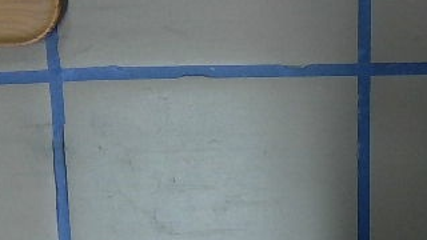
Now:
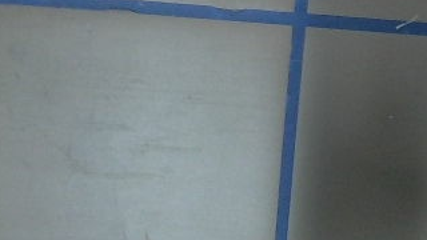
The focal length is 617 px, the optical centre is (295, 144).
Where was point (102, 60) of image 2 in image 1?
[180, 125]
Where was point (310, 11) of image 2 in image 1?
[373, 61]
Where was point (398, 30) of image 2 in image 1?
out of view
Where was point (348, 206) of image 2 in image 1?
out of view
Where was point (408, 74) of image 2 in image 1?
out of view
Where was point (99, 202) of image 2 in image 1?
out of view
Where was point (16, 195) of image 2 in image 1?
out of view
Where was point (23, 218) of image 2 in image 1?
out of view
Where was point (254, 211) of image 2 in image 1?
out of view
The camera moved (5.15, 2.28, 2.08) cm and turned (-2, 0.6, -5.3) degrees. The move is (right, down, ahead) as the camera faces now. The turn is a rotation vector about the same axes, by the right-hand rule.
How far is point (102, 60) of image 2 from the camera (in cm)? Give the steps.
Same point in image 1: (180, 125)
Lens distortion: small
Corrected for the turn = (180, 125) rotated by (2, -0.6, 5.3) degrees = (176, 92)
Shift in x = 176 - 102 = 74 px
Pixels from centre = 176 - 295 = -119 px
Depth = (focal length * move right - pixels from centre * move ahead) / shift = (617 * 5.15 - (-119) * 2.08) / 74 = (3177.55 - (-247.52)) / 74 = 3425.07 / 74 = 46.3 cm
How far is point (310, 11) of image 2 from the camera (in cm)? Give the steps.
Same point in image 1: (373, 61)
Lens distortion: small
Corrected for the turn = (373, 61) rotated by (2, -0.6, 5.3) degrees = (375, 46)
Shift in x = 375 - 310 = 65 px
Pixels from centre = 375 - 295 = 80 px
Depth = (focal length * move right - pixels from centre * move ahead) / shift = (617 * 5.15 - 80 * 2.08) / 65 = (3177.55 - 166.4) / 65 = 3011.15 / 65 = 46.3 cm
